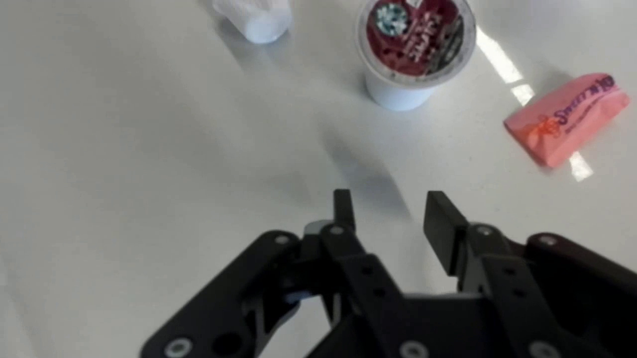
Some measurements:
Operator: how far is the counter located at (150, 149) from the pink sweetener packet located at (567, 120) in real life
Robot: 21.8 cm.
Operator: Tell me if the pink sweetener packet would slide into a 1 cm opening without touching the sides.
Robot: Nope.
Operator: Which is at a greater distance from the camera, the red-lidded coffee pod or the pink sweetener packet?
Robot: The pink sweetener packet.
Operator: From where this photo was taken, how far away is the counter?
Robot: 20.3 cm.
